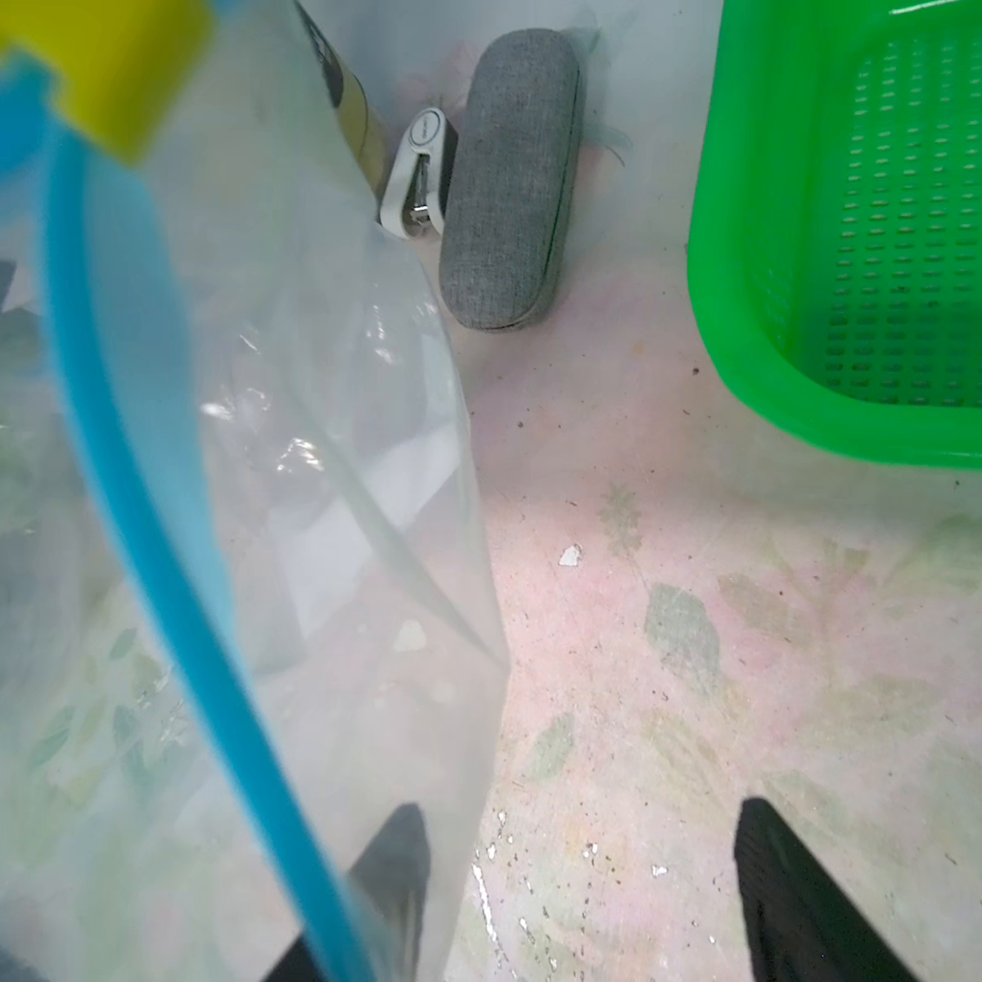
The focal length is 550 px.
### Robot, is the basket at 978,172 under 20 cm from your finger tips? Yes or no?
No.

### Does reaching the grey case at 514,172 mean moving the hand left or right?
Left.

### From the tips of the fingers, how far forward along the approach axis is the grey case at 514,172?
About 26.8 cm.

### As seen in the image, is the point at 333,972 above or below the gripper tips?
Below.

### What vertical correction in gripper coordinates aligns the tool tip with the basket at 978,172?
10.4 cm up.

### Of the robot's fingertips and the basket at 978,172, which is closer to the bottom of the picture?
The robot's fingertips.

